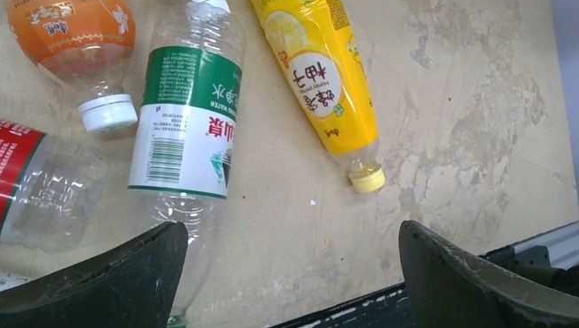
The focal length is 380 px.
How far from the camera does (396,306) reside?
0.381m

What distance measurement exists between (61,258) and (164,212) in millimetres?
81

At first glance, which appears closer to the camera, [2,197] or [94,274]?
[94,274]

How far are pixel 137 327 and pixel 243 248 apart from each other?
20.3 centimetres

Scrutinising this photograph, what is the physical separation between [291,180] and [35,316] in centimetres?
27.3

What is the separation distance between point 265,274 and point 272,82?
0.542 ft

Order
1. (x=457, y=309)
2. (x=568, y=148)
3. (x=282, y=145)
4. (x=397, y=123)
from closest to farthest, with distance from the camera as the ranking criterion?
(x=457, y=309), (x=282, y=145), (x=397, y=123), (x=568, y=148)

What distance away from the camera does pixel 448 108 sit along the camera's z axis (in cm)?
45.5

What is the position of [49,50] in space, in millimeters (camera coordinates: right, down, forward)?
(-130, -61, 211)

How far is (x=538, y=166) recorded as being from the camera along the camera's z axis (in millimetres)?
550

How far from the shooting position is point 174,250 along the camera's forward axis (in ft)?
0.451

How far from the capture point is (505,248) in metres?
0.491

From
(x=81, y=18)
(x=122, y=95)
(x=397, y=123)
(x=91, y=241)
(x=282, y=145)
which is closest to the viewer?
(x=81, y=18)

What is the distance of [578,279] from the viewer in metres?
0.374

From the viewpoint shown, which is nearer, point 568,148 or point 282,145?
point 282,145

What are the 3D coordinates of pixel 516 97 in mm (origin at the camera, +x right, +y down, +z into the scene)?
(334, -98, 537)

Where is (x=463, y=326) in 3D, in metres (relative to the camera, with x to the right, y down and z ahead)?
(0.041, 0.039, 0.087)

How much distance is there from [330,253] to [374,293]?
7.4cm

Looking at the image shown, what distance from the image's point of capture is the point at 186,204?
230 millimetres

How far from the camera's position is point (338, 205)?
36.0cm

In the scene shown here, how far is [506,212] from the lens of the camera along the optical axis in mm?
497

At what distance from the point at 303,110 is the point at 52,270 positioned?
0.709ft

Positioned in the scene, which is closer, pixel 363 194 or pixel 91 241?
pixel 91 241
